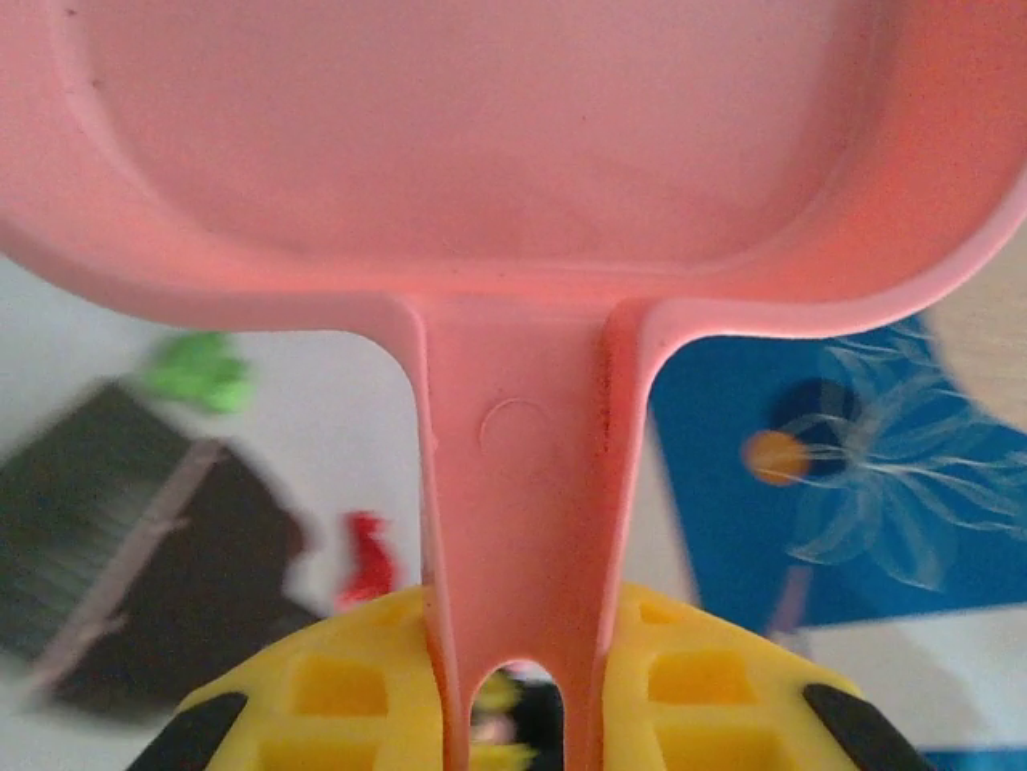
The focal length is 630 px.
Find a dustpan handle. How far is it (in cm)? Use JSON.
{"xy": [530, 421], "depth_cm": 7.1}
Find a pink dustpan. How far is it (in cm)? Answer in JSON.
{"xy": [533, 193], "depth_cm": 10.0}
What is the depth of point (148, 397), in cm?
36.6
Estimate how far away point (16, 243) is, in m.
0.063
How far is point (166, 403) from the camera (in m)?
0.373
